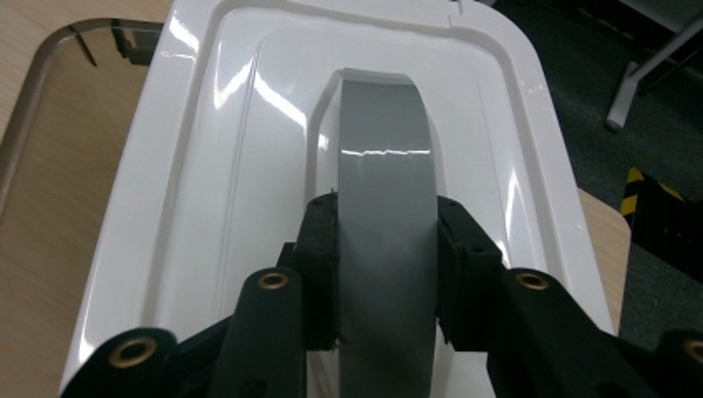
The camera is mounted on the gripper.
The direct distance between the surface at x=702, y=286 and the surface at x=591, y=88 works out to 855 mm.
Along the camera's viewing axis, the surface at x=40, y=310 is 254 mm out.
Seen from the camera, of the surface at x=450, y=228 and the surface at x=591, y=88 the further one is the surface at x=591, y=88.
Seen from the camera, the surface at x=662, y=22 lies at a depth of 1676 mm.
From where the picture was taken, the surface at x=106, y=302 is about 100 mm away.
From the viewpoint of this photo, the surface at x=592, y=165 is 1330 mm away.
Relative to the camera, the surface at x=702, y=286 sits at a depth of 1176 mm.
